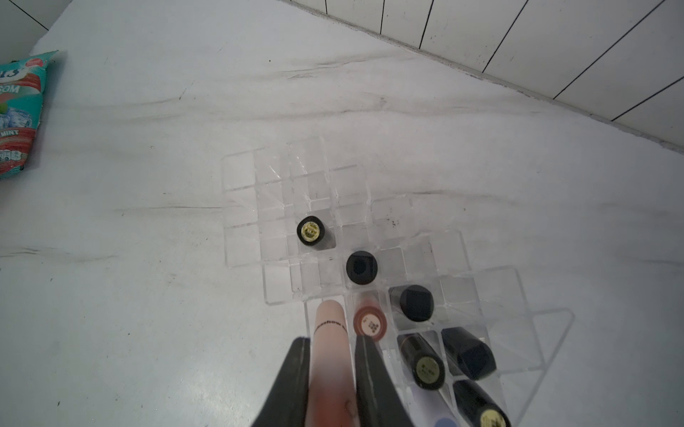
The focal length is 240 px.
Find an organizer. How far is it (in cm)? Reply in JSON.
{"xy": [241, 173], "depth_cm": 26.3}
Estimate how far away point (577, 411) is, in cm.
18.6
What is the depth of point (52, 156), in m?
0.300
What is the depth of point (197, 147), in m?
0.277
